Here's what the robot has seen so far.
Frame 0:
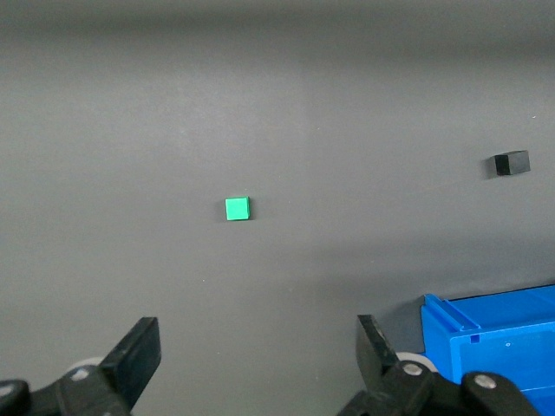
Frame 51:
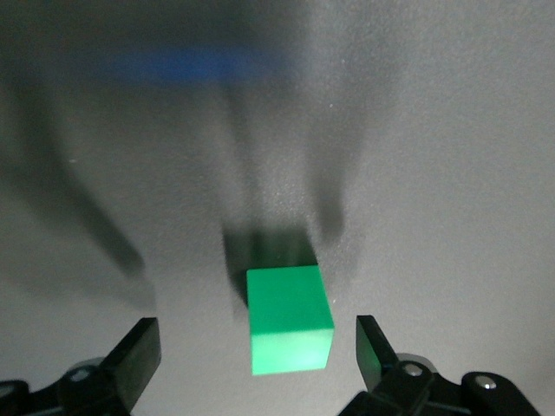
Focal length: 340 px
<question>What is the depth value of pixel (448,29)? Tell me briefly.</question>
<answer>The distance from the camera to pixel (448,29) is 0.102 m.</answer>
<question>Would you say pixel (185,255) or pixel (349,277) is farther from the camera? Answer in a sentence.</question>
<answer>Between pixel (185,255) and pixel (349,277), the greater distance from the camera belongs to pixel (349,277).</answer>
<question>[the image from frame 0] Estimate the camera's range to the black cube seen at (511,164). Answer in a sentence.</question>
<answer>Relative to the camera, the black cube seen at (511,164) sits at a depth of 0.579 m.</answer>
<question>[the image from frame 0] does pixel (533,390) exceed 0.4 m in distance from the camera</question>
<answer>Yes.</answer>
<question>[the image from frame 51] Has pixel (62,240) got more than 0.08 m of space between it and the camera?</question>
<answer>Yes.</answer>
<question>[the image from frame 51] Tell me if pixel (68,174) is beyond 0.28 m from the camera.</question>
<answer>No.</answer>
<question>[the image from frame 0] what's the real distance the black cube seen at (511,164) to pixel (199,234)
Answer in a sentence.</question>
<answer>The black cube seen at (511,164) and pixel (199,234) sit about 0.562 m from each other.</answer>
